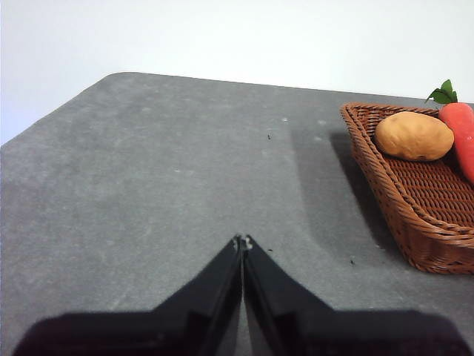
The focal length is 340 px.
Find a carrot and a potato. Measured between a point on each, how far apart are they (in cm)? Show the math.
Carrot: pixel (456, 114), depth ~ 43.9 cm
Potato: pixel (407, 135), depth ~ 41.9 cm
Gap in the image plane ~ 7.9 cm
Depth gap = 43.9 - 41.9 = 2.0 cm
Straight-line distance = sqrt(gap in the image plane**2 + depth gap**2) = sqrt(7.9**2 + 2.0**2) = 8.1 cm
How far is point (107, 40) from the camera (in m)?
0.693
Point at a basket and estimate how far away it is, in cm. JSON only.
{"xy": [425, 198], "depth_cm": 37.4}
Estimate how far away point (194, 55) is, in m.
0.704
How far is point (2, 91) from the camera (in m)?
0.750
